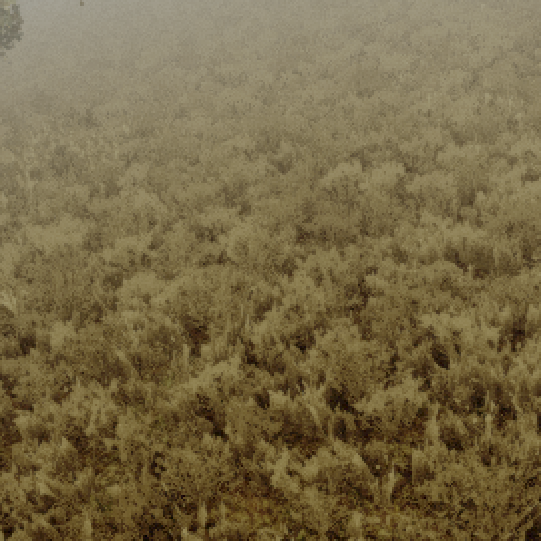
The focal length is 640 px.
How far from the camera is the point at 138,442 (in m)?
4.97

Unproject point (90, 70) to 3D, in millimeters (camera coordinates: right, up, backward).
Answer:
(-5227, 5812, -17420)

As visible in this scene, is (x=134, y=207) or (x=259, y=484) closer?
(x=259, y=484)

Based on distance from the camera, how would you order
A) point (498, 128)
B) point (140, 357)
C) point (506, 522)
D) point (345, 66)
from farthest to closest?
point (345, 66) > point (498, 128) > point (140, 357) > point (506, 522)

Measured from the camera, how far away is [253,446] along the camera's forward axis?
16.3ft

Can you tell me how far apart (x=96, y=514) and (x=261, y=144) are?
266 inches

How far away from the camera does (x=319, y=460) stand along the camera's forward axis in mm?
4610

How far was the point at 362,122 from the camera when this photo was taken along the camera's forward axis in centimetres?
980

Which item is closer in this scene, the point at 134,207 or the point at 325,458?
the point at 325,458

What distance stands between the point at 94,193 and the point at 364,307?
5.35 m

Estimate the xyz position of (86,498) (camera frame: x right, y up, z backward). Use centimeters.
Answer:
(-144, -174, -488)

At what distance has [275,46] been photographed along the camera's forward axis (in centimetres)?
1597

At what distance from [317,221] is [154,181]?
295 centimetres

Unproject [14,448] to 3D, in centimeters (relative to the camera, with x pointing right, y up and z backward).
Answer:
(-203, -140, -488)

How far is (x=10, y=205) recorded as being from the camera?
376 inches

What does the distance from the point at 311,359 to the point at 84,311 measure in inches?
105

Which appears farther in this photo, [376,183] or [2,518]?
[376,183]

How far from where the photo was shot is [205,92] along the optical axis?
45.1 ft

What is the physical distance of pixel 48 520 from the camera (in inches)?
183

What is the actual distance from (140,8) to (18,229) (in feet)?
76.1

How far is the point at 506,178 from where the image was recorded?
7.64m

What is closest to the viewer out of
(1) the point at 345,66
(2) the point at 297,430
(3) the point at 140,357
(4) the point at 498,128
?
(2) the point at 297,430
